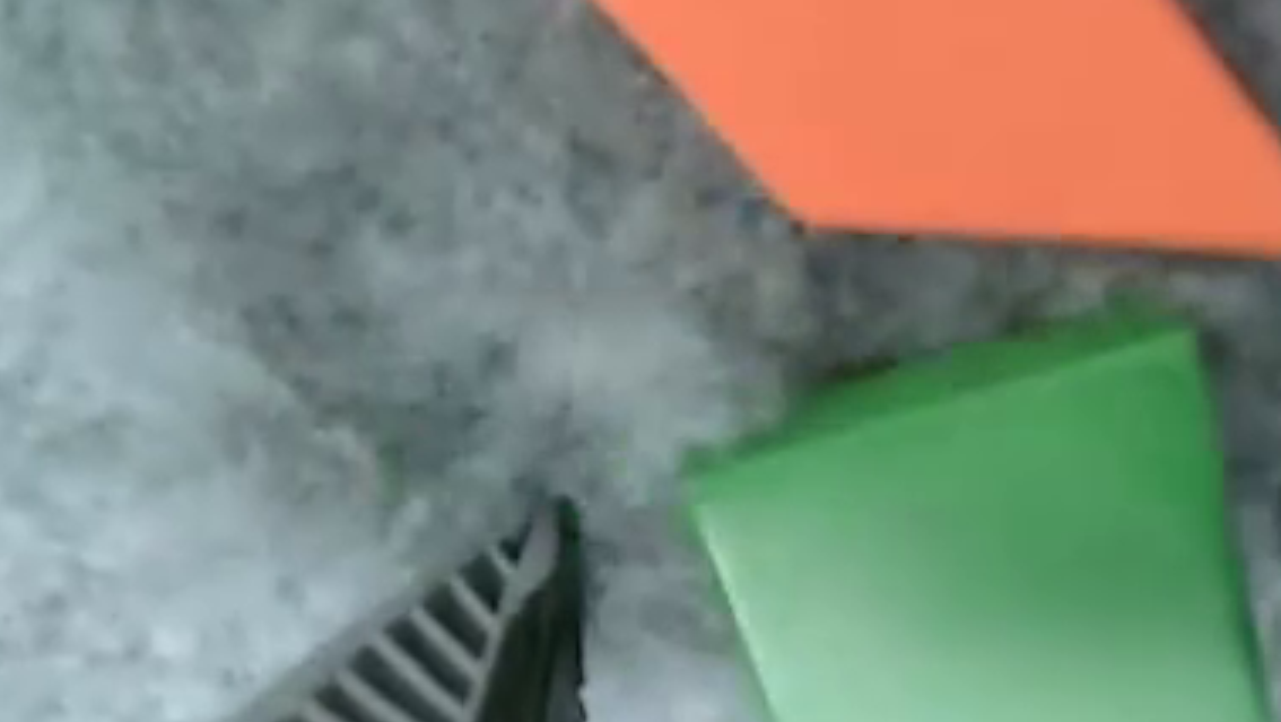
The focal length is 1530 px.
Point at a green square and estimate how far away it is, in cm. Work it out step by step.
Location: (981, 622)
Edge pixels: (742, 644), (1229, 523)
Apparent size = sqrt((1229 - 742)**2 + (644 - 523)**2) = 502 px
Physical size ~ 3.3 cm
Depth = focal length * physical size / apparent size = 1530 * 3.3 / 502 = 10.1 cm
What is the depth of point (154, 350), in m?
0.108
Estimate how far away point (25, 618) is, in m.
0.117
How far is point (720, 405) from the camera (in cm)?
11.0
